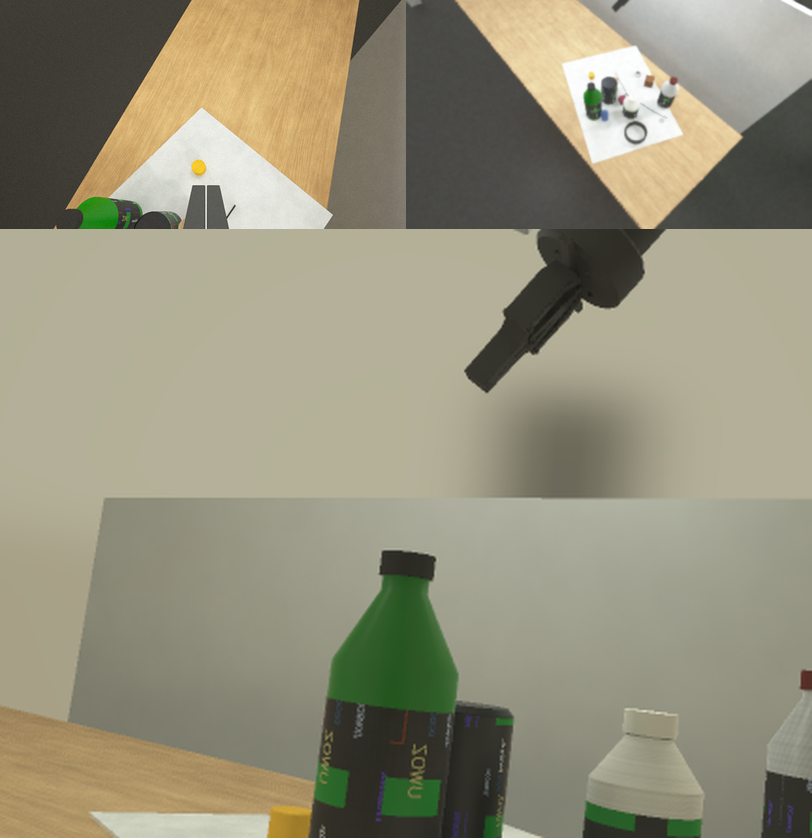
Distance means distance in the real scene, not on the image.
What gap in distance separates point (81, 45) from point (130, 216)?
1892 millimetres

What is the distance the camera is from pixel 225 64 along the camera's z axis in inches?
24.77

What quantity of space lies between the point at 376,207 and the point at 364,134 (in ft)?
1.06

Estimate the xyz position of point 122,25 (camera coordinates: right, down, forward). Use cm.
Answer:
(-72.9, -80.8, 190.1)

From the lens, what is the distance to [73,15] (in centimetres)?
202.3

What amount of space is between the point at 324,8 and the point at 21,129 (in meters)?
1.98

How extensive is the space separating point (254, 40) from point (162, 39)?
130.4 cm

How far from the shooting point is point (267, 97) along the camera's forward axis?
1.868 ft

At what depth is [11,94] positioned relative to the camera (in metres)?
1.67

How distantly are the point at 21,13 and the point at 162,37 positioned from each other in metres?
1.55

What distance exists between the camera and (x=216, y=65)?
0.63 meters

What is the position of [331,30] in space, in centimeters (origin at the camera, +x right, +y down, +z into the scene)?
(39.8, -26.3, 64.9)

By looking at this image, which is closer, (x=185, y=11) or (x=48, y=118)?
(x=185, y=11)

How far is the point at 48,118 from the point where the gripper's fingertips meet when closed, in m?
1.82

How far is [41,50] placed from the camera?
6.086 feet

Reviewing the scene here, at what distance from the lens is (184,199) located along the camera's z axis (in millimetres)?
474

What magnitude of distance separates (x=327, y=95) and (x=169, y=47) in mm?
485

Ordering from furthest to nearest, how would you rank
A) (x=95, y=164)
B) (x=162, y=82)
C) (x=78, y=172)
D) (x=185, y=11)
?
(x=78, y=172), (x=185, y=11), (x=162, y=82), (x=95, y=164)

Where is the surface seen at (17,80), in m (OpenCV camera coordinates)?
(-1.537, -0.284, 1.732)

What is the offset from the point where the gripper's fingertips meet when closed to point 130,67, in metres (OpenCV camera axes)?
(-0.582, -0.431, 1.552)

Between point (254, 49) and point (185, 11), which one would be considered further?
point (185, 11)

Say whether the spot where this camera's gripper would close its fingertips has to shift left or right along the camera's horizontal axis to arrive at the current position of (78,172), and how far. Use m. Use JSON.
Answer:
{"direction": "left", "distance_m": 0.809}

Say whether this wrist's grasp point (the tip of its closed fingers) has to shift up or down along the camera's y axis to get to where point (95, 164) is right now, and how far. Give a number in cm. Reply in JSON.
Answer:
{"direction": "down", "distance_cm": 7.3}

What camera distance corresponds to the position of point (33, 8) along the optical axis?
6.972 ft

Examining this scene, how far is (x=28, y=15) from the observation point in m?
2.08

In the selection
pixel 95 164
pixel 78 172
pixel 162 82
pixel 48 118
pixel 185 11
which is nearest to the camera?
pixel 95 164

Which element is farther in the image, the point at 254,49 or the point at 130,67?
the point at 130,67
